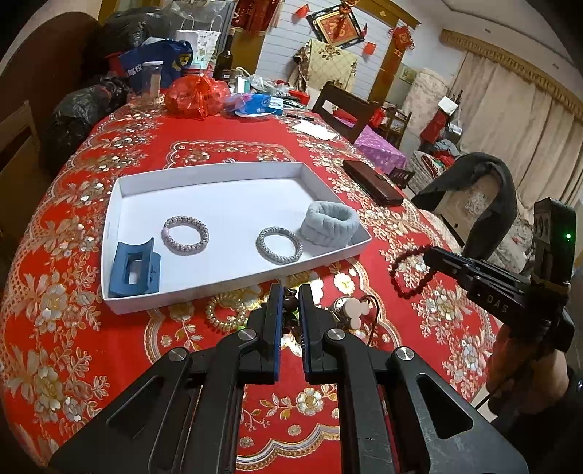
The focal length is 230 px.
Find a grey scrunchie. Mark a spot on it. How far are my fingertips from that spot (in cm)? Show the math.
Where the fingertips would meet: at (287, 297), depth ≈ 13.1 cm
Grey scrunchie: at (329, 223), depth ≈ 28.9 cm
Forward = object depth − fingertip depth = 28.9 − 13.1 = 15.8 cm
Right of the fingertips ≈ 5.3 cm
Down from the fingertips ≈ -5.5 cm
Straight-line distance = √(forward² + right² + down²) = √(15.8² + 5.3² + (-5.5)²) = 17.5 cm
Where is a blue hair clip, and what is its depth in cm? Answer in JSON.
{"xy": [135, 268], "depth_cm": 21.1}
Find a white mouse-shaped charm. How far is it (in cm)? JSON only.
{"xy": [353, 306], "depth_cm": 23.2}
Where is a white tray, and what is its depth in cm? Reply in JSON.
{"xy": [231, 216], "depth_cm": 30.9}
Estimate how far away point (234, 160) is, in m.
0.428
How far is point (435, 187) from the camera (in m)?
1.177
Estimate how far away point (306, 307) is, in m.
0.102
